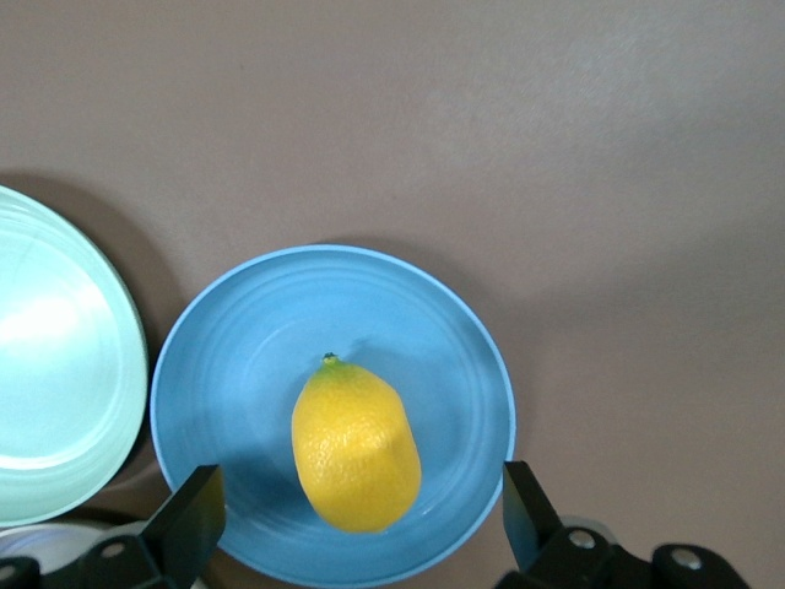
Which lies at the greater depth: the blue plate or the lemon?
blue plate

